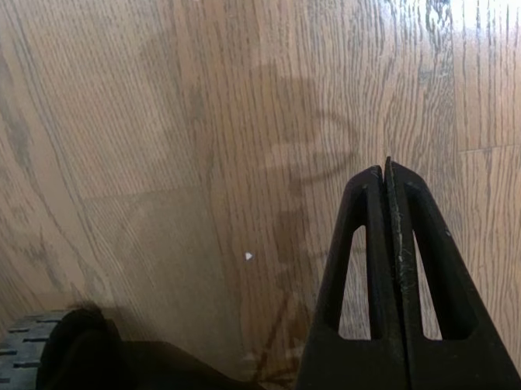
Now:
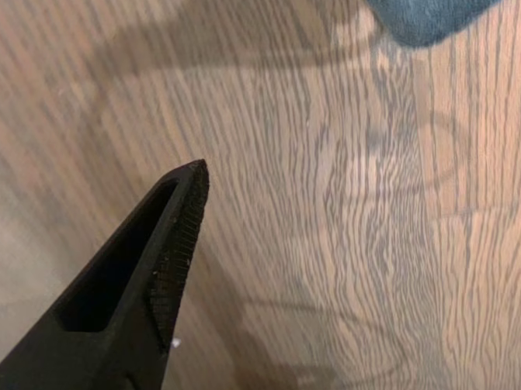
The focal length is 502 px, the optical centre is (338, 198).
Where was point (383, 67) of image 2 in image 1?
[433, 19]
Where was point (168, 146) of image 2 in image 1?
[286, 63]
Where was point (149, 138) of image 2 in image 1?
[276, 56]
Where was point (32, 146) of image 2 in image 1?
[200, 54]
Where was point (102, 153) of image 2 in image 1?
[243, 65]
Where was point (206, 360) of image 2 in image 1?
[270, 280]
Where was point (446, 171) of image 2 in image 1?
[472, 107]
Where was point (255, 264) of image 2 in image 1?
[326, 177]
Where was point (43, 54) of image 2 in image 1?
out of view
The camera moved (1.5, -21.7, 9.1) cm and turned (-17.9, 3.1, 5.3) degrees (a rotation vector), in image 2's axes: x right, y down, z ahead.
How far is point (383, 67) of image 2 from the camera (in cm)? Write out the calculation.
Same point in image 1: (433, 19)
Lens distortion: small
Corrected for the turn = (433, 19) rotated by (17.9, -3.1, -5.3) degrees = (392, -194)
Disparity in y = -194 - 67 = -261 px
Pixels from centre = -194 - 198 = -392 px
Depth = (focal length × move down - pixels from centre × move ahead) / disparity = (502 × (-21.7) - (-392) × 9.1) / (-261) = (-10893.4 - (-3567.2)) / (-261) = -7326.2 / (-261) = 28.1 cm
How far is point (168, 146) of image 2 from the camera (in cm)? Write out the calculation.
Same point in image 1: (286, 63)
Lens distortion: small
Corrected for the turn = (286, 63) rotated by (17.9, -3.1, -5.3) degrees = (226, -121)
Disparity in y = -121 - 146 = -267 px
Pixels from centre = -121 - 198 = -319 px
Depth = (focal length × move down - pixels from centre × move ahead) / disparity = (502 × (-21.7) - (-319) × 9.1) / (-267) = (-10893.4 - (-2902.9)) / (-267) = -7990.5 / (-267) = 29.9 cm
